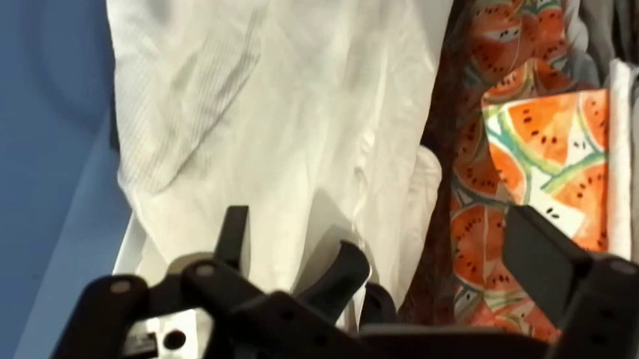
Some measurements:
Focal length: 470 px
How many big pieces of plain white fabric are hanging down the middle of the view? There's one big piece of white fabric in the middle.
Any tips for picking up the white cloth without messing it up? Pinch a loose fold gently with clean fingers and lift slowly so it doesn't snag or get dirty.
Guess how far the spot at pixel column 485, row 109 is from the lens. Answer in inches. ~16.6 inches.
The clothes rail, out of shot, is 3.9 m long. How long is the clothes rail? The clothes rail is 3.9 m long.
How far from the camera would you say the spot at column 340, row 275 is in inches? ~13.1 inches.
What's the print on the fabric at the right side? watermelon slices with dark seeds
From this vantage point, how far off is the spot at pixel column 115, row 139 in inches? ~9.2 inches.
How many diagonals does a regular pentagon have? A regular pentagon has five diagonals.
